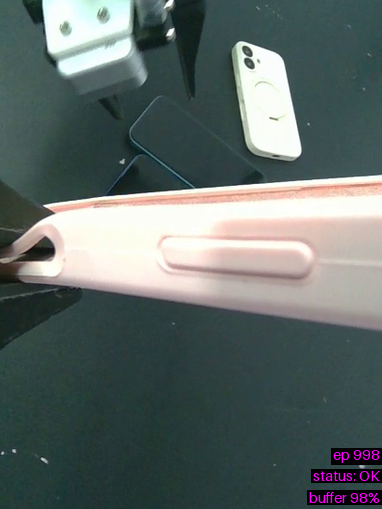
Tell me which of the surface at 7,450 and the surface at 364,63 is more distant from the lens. Looks like the surface at 364,63.
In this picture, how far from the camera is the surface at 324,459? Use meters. Looks like 0.348 m.
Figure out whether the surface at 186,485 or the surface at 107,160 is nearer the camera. Looks like the surface at 186,485.
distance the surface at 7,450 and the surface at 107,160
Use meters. It comes to 0.236 m.
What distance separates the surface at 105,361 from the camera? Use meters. The surface at 105,361 sits about 0.282 m away.
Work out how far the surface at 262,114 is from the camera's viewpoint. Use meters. Roughly 0.421 m from the viewpoint.
